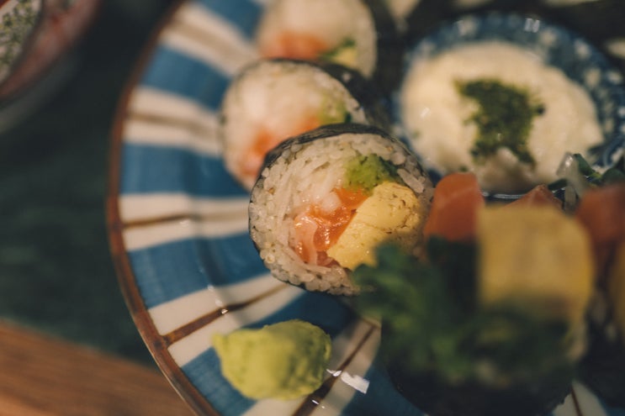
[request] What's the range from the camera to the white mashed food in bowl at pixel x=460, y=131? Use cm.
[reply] 24.9 cm, roughly.
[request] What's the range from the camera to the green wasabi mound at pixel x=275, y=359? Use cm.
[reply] 18.4 cm, roughly.
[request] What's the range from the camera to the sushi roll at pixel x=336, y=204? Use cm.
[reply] 20.8 cm, roughly.
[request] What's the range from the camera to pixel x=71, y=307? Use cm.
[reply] 22.9 cm, roughly.
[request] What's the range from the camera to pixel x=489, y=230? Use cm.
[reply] 15.7 cm, roughly.
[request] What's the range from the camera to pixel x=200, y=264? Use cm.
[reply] 22.1 cm, roughly.
